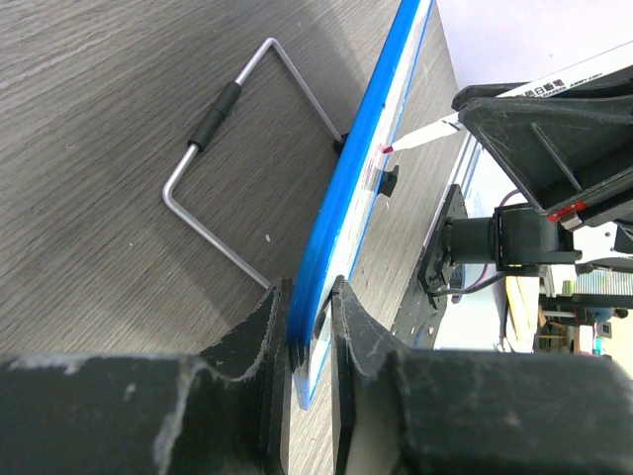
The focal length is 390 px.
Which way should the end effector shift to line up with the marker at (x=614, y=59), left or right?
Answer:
right
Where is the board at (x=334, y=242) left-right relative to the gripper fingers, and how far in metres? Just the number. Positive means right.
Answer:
0.008
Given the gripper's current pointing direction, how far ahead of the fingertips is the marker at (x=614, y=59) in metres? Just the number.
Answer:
0.101
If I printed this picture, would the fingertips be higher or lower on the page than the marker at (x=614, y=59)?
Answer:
lower
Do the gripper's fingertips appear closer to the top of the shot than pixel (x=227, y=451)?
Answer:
yes
